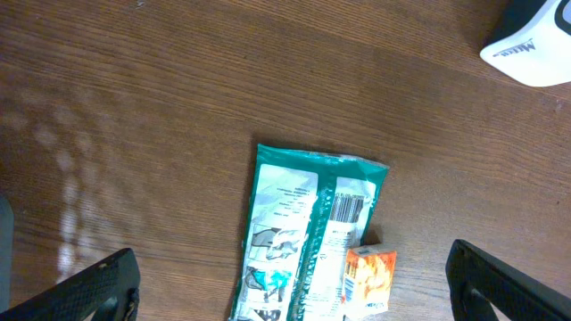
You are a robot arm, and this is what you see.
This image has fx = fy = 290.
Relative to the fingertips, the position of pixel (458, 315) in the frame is lower.
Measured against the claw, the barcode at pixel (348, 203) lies right.
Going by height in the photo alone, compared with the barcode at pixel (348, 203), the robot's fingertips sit lower.
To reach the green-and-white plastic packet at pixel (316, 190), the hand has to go right.
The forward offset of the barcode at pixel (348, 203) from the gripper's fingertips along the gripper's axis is 18.6 centimetres.
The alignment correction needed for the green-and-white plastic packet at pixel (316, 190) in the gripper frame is 3.0 centimetres to the right and 8.5 centimetres down.
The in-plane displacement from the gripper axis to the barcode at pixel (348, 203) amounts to 6.5 centimetres to the right and 10.3 centimetres down.
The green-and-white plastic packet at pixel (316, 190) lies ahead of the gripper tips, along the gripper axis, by 18.4 centimetres.
